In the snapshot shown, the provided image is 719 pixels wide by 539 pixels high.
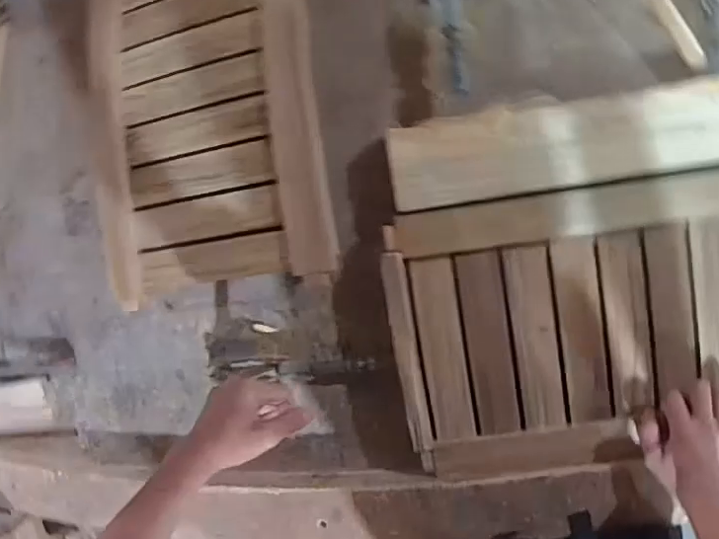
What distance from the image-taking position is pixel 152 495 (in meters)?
0.467

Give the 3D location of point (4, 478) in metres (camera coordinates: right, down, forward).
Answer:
(-0.617, 0.354, 0.857)

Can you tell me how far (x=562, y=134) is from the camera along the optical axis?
23.46 inches

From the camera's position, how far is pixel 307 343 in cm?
73.7

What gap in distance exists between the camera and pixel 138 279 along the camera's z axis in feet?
2.472

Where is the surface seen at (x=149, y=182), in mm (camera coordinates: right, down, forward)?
(-264, -100, 718)

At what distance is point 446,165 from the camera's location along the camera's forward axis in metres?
0.633

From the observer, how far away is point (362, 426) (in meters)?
0.728

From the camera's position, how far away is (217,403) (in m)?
0.553

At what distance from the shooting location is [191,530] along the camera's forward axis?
31.28 inches

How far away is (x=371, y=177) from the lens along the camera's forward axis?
26.92 inches

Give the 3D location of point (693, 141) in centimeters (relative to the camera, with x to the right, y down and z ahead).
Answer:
(34.2, -13.1, 55.2)
